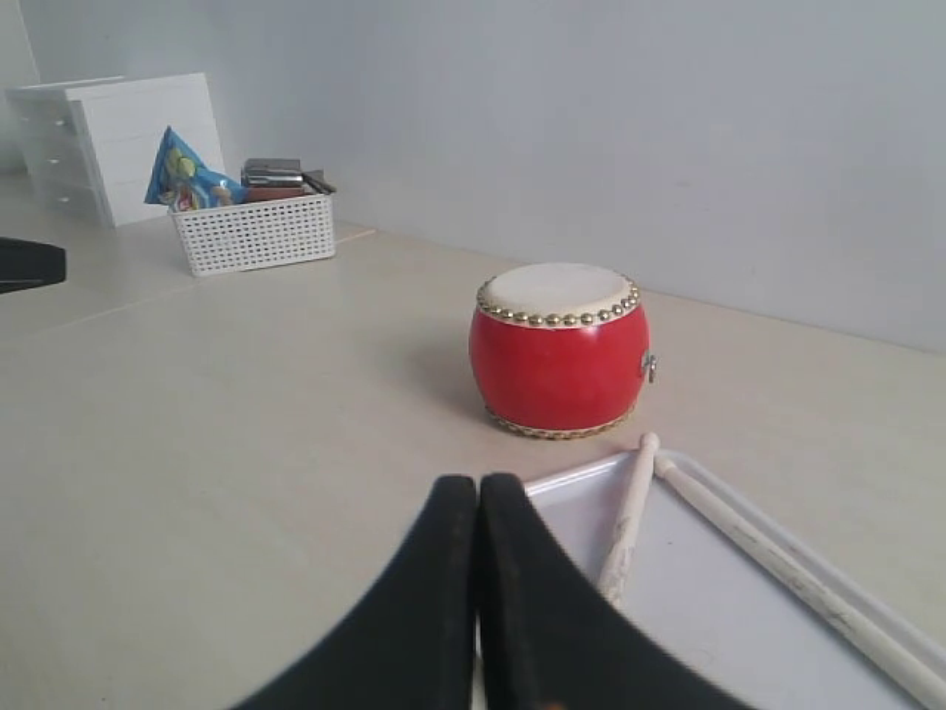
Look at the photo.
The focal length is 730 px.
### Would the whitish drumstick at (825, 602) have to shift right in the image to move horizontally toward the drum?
no

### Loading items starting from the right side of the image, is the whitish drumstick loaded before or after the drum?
before

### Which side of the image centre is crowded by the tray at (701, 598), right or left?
right

